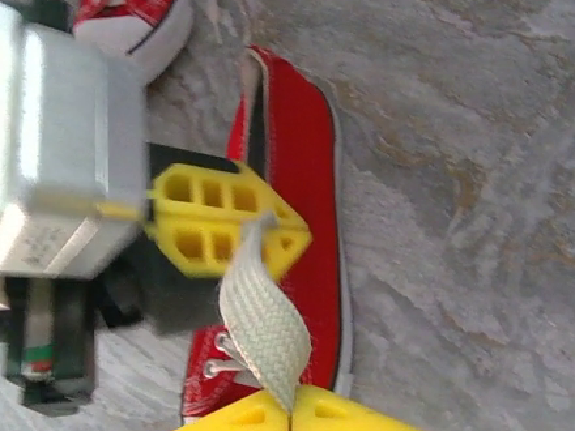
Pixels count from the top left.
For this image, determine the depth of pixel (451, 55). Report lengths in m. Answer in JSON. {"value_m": 0.323}
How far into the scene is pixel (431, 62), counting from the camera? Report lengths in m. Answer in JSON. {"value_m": 0.325}
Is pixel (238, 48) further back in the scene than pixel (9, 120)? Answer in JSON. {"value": true}
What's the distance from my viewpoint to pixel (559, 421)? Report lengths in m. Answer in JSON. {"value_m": 0.252}
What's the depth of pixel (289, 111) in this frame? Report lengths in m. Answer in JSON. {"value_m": 0.287}
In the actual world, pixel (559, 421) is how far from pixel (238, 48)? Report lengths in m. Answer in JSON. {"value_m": 0.306}
